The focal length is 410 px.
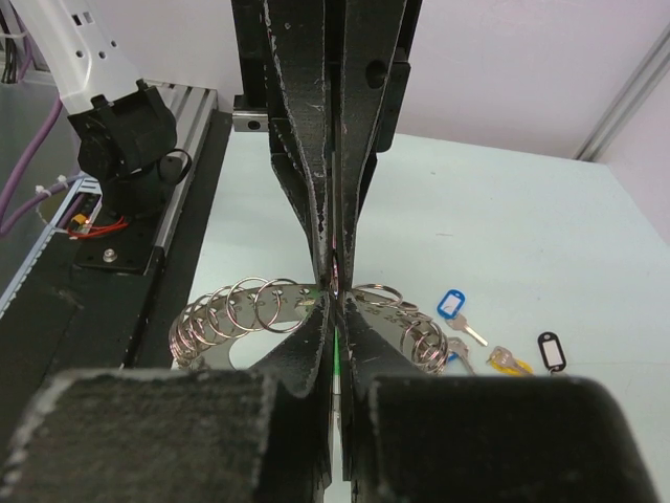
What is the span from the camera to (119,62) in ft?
1.240

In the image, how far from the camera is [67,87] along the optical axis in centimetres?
36.0

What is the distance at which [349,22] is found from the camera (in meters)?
0.134

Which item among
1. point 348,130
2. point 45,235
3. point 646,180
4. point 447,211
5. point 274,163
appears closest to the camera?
point 348,130

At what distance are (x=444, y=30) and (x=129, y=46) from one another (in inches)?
19.93

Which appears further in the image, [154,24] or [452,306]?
[154,24]

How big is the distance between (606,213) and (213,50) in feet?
2.299

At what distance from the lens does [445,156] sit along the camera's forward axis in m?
0.700

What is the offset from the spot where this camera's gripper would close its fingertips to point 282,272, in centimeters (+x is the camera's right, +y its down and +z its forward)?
(-6.5, 0.5, 32.3)

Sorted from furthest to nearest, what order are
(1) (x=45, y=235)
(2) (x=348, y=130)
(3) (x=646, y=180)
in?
(3) (x=646, y=180) → (1) (x=45, y=235) → (2) (x=348, y=130)

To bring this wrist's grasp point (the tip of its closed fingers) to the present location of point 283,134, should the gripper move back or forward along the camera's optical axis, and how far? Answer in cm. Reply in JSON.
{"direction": "forward", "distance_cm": 2.5}

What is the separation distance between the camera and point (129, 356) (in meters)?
0.378

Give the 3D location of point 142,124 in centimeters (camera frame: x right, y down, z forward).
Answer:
(-19.3, -12.7, 39.8)

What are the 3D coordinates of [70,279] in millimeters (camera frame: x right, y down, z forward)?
(-275, 26, 414)

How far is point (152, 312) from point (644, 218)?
30.07 inches

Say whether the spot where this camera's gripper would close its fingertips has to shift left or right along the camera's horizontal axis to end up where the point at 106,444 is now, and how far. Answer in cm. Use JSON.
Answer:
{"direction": "left", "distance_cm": 1.7}

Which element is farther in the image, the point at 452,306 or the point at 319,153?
the point at 452,306

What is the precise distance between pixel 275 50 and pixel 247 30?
2.7cm

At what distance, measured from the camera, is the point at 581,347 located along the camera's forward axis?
479 mm

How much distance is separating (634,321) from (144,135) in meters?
0.619

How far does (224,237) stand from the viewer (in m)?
0.494

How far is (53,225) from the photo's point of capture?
18.06 inches

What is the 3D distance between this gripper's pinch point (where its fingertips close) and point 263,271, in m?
0.331

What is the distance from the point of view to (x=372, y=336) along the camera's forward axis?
0.327 ft

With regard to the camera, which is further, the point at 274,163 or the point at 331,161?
the point at 274,163

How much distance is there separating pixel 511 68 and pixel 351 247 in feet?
2.239

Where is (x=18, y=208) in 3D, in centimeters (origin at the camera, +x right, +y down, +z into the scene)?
(-36.7, -5.2, 46.2)
